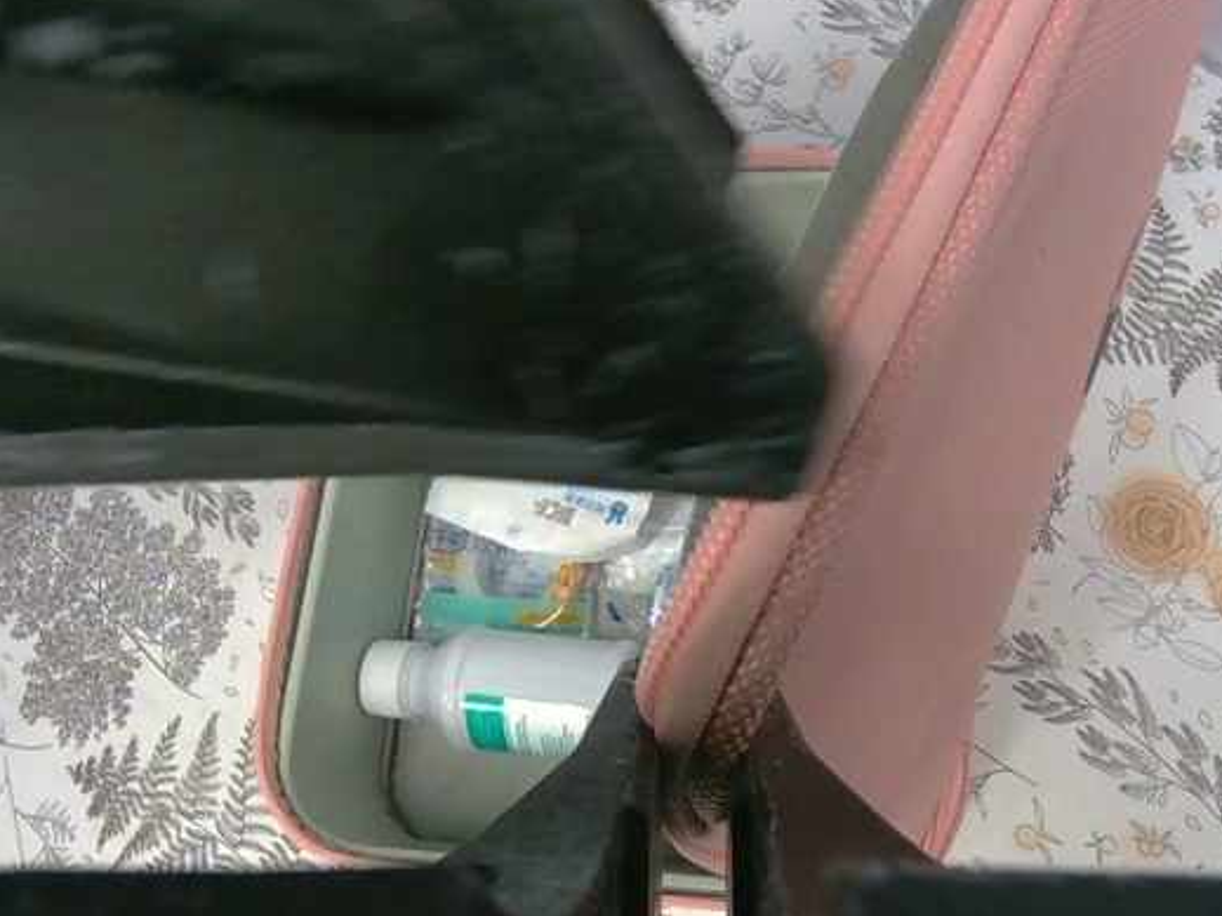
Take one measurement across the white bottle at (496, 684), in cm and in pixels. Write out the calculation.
True size ≈ 4.2 cm
Opposite edges: (490, 749), (502, 632)
Size in the image = √((502 − 490)² + (749 − 632)²) = 118 px
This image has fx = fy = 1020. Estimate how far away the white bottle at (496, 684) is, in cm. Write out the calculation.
Distance from the camera = focal length × true size ÷ size in the image = 1020 × 4.2 ÷ 118 = 36.3 cm
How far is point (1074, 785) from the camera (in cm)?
36.6
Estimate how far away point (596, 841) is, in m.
0.083
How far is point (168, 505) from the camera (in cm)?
45.8
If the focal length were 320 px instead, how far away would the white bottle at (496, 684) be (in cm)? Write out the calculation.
Distance from the camera = focal length × true size ÷ size in the image = 320 × 4.2 ÷ 118 = 11.4 cm
